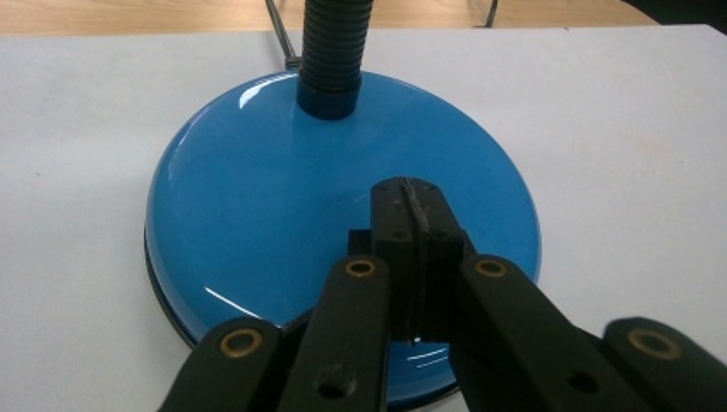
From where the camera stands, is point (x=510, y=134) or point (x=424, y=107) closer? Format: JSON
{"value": "point (x=424, y=107)"}
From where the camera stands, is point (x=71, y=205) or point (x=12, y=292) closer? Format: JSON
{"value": "point (x=12, y=292)"}
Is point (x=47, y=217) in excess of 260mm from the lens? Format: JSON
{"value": false}
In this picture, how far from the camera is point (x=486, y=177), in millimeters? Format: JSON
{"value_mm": 141}
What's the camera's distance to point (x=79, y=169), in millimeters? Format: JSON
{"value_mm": 142}
